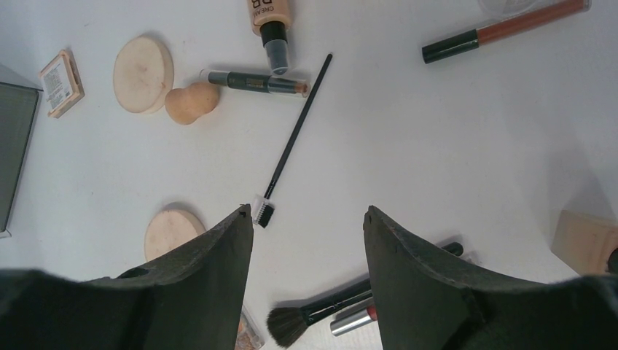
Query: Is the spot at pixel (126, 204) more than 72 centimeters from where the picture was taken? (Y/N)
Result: N
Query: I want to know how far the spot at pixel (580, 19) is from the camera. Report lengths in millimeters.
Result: 211 millimeters
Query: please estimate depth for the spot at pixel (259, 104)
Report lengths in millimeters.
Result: 313 millimeters
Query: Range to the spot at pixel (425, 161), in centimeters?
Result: 25.2 centimeters
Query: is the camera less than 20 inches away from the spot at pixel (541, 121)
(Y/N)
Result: Y
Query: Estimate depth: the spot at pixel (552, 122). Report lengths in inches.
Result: 8.6 inches
